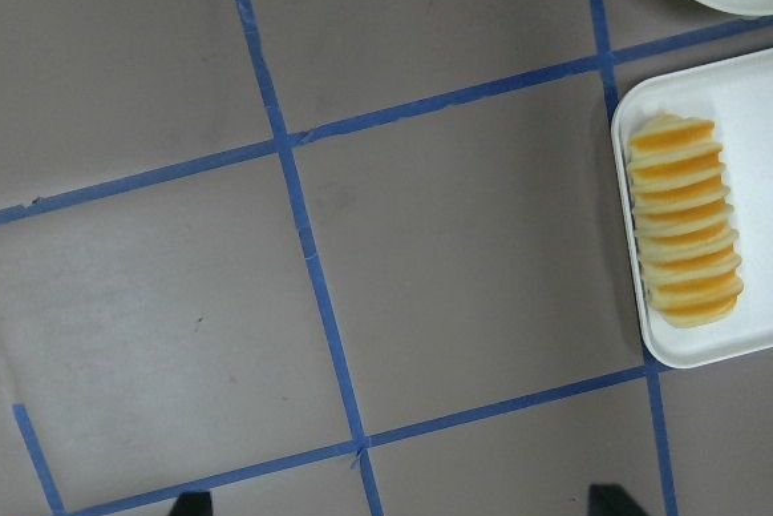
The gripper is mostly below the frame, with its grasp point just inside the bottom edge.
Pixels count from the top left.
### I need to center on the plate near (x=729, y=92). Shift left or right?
Right

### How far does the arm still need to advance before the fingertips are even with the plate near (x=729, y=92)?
About 12.0 in

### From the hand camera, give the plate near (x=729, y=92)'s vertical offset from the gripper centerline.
Up by 6.3 in

